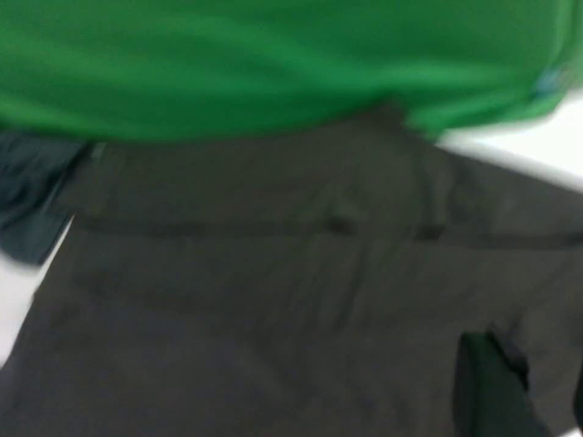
Query: is the point at [542, 148] closer than 0.38 meters to the camera
Answer yes or no.
Result: no
Query: How far off is the point at [263, 112] from whoever took this picture? Give it in metres. Round it.
Result: 0.71
Query: Tell me the distance between the camera and the point at [283, 281]. Give it in metres. Round it.
Result: 0.57
